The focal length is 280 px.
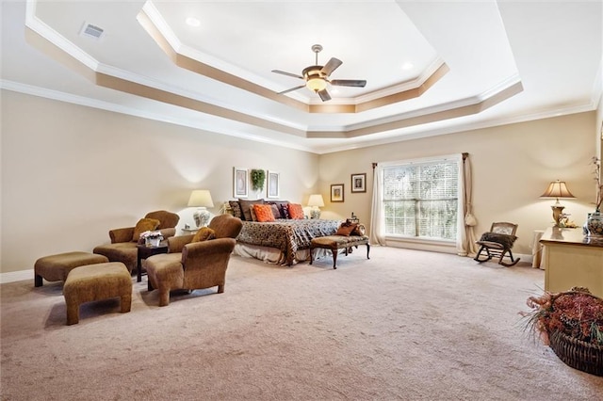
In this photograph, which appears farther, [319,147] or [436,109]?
[319,147]

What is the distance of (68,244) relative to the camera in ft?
14.3

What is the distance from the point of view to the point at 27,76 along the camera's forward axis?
3.72 metres

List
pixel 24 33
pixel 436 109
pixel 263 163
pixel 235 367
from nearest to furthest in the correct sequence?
pixel 235 367
pixel 24 33
pixel 436 109
pixel 263 163

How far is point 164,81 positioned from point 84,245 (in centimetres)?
290

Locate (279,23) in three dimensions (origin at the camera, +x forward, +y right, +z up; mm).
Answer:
(3326, -261, 2093)

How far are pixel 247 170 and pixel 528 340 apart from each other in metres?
5.90

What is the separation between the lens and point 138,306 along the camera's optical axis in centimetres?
298

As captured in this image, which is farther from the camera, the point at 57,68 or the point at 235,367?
the point at 57,68

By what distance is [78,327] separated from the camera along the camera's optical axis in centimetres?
247

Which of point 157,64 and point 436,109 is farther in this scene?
point 436,109

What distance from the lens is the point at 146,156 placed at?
17.1 ft

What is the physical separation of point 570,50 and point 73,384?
5.19 meters

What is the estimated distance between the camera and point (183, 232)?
5719 millimetres

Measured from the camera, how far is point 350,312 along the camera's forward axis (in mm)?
2848

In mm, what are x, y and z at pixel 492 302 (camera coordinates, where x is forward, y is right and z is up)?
(3115, 2105, -1128)

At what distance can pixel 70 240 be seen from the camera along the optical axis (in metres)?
4.36

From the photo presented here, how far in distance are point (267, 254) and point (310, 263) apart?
2.76 feet

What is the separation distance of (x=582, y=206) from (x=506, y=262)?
1.48 meters

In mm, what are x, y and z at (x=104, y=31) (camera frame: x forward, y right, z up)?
(3125, -2185, 1872)

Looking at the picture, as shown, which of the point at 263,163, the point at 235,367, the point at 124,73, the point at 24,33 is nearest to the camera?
the point at 235,367

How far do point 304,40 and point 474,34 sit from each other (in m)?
1.98

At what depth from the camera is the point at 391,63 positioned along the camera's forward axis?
434 centimetres
